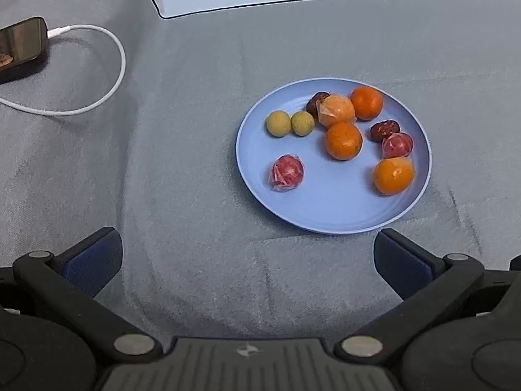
- Is the orange @ (344, 141) too wide to go between the gripper's fingers at their full opening of 6 cm?
[A] Yes [B] No
- B
- Hey, in this wrist-cam shot, is the plate @ (335, 200) down or up from the orange @ (344, 141)?
[A] up [B] down
- B
- Select right or left: which way should the orange @ (344, 141) move to be centred horizontally in this photo?
[A] left [B] right
- A
